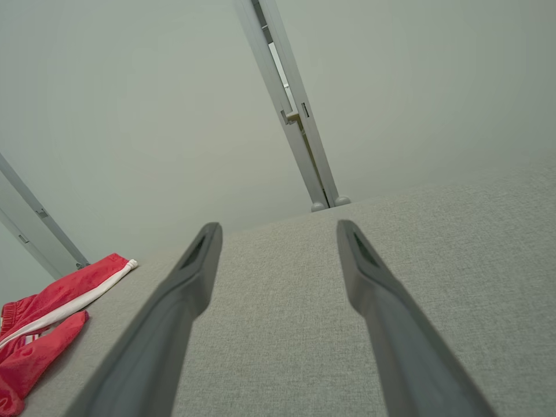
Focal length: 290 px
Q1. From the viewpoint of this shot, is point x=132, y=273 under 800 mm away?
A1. yes

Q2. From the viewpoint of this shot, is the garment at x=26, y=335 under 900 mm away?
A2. yes

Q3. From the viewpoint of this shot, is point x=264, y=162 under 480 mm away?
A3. no

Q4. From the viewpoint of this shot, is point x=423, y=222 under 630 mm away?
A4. yes

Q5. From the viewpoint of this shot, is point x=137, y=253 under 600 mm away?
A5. no

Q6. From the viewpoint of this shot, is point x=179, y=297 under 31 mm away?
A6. no

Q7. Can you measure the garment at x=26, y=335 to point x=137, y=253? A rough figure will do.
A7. roughly 625 mm

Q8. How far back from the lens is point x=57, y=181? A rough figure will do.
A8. roughly 941 mm

